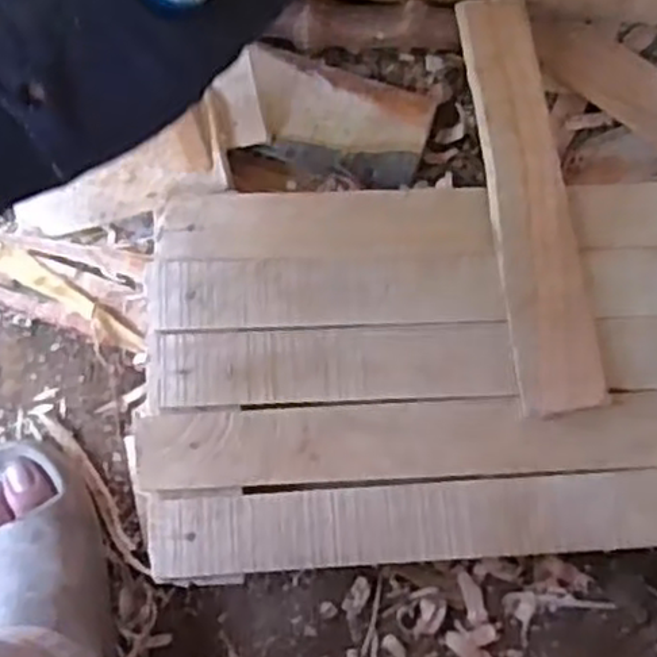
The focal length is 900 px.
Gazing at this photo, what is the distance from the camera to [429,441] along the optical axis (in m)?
0.644

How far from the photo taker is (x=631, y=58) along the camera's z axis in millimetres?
737

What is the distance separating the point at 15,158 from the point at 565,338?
0.448 meters

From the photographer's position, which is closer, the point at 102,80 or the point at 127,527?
the point at 102,80

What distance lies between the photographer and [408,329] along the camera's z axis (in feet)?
2.163

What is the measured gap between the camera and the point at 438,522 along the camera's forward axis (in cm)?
62.9

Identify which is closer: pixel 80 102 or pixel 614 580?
pixel 80 102

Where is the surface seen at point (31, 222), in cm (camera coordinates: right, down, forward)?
(-23.7, -8.5, 71.6)

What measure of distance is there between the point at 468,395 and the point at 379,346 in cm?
7.2

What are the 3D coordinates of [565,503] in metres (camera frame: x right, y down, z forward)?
(0.165, 0.122, 0.639)

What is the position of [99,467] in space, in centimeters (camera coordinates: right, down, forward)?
(-17.5, 10.5, 69.5)

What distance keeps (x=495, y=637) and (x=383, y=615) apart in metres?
0.085

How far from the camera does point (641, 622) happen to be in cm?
67.9

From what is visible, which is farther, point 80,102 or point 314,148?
point 314,148

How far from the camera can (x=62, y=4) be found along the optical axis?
0.279m

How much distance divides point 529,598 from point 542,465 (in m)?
0.119

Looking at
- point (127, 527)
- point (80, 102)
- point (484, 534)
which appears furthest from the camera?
point (127, 527)

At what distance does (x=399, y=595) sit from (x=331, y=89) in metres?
0.401

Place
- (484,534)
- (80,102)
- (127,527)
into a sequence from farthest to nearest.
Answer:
(127,527)
(484,534)
(80,102)

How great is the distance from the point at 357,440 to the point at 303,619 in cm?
15.2

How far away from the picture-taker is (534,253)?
66.3 cm

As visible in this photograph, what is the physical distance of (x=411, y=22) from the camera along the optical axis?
716 mm

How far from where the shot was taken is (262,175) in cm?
74.9
